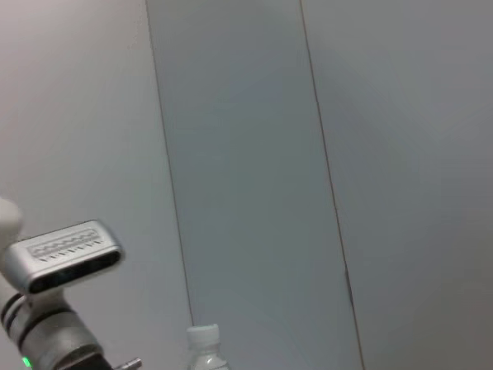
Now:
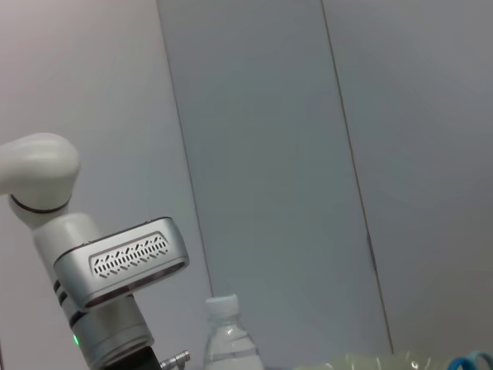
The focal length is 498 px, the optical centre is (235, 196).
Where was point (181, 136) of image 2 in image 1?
[168, 166]
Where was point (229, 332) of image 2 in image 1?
[208, 361]
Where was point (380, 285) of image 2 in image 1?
[356, 318]
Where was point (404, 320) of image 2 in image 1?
[378, 353]
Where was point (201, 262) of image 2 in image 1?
[183, 290]
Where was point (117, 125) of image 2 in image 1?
[107, 152]
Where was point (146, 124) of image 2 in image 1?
[135, 152]
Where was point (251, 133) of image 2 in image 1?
[237, 166]
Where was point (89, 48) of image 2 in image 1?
[83, 78]
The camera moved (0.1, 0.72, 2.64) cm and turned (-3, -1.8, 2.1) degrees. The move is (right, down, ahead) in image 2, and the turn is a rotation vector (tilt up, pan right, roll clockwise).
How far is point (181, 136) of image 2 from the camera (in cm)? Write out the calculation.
Match in image 1: (168, 166)
Lens distortion: small
Corrected for the turn = (168, 166) rotated by (3, 1.8, -2.1) degrees = (182, 142)
Disparity in y = 142 - 136 = 6 px, too small to triangulate
Estimated depth ≈ 100.6 cm
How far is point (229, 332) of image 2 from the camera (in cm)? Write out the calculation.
Match in image 1: (208, 361)
Lens distortion: small
Corrected for the turn = (208, 361) rotated by (3, 1.8, -2.1) degrees = (229, 333)
Disparity in y = 333 - 332 = 1 px, too small to triangulate
Estimated depth ≈ 47.5 cm
